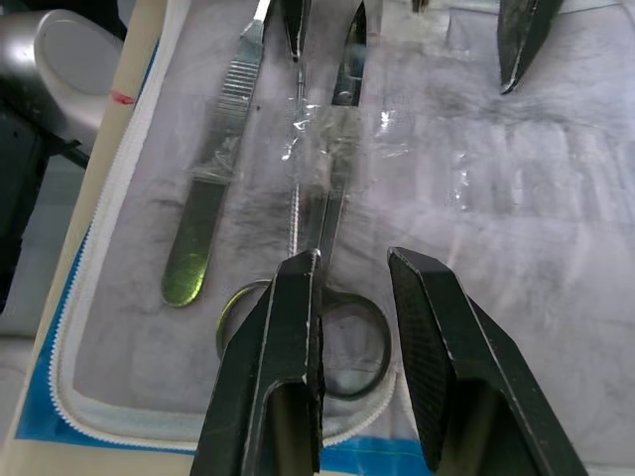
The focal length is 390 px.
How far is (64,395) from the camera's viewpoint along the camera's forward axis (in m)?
0.10

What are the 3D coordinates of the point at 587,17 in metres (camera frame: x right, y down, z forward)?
(0.103, -0.082, 0.149)

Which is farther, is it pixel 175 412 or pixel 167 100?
pixel 167 100

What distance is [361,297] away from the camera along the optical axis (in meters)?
0.11

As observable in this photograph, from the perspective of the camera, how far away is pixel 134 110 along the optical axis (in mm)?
128

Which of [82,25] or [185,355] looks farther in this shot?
[82,25]

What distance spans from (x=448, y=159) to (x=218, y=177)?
73mm

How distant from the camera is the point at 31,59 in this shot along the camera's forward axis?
0.26 meters

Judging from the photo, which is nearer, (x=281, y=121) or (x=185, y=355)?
(x=185, y=355)

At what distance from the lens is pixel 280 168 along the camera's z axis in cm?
12.3

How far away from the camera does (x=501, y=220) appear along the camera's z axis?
119mm

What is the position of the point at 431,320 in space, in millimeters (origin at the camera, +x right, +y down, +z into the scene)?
(20, 16, 70)

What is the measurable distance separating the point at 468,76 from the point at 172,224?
113mm

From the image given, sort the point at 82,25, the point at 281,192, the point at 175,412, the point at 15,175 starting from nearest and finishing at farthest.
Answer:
the point at 175,412, the point at 281,192, the point at 15,175, the point at 82,25

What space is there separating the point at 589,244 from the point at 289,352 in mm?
103

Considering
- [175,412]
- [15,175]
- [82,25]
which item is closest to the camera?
[175,412]

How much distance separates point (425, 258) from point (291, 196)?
0.04m

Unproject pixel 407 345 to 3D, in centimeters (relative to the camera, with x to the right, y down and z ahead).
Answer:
(2.0, 2.6, 8.9)

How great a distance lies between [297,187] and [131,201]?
0.163ft

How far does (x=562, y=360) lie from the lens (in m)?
0.10

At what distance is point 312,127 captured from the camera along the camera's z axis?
12.9cm

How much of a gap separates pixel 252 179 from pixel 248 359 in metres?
0.07

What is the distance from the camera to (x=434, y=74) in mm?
139
